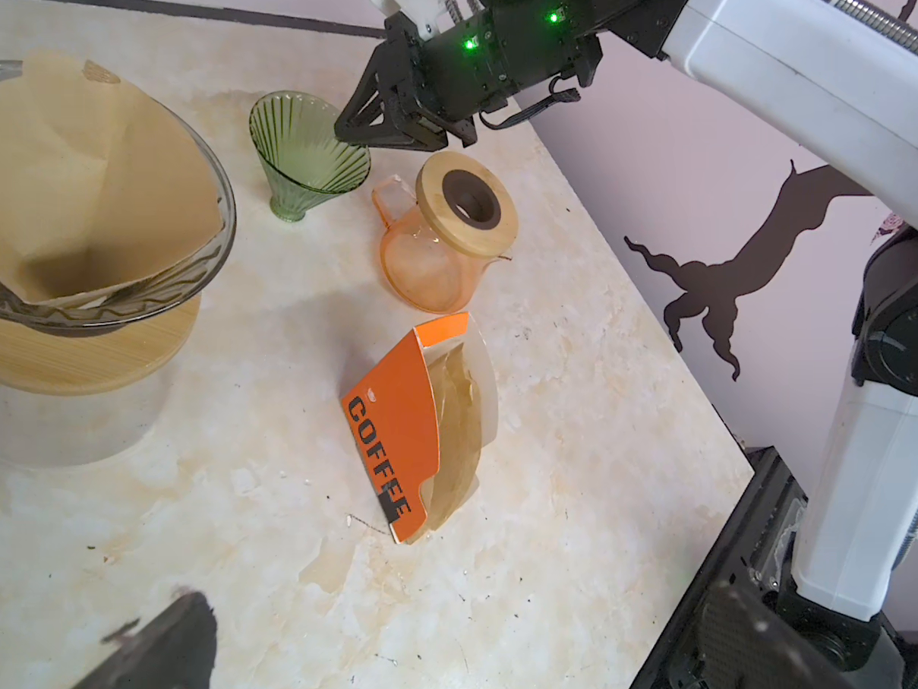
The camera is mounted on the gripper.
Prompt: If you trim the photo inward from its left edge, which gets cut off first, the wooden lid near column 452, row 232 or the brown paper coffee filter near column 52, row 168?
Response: The brown paper coffee filter

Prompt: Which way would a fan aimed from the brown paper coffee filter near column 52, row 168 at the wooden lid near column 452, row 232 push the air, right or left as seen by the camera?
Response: Right

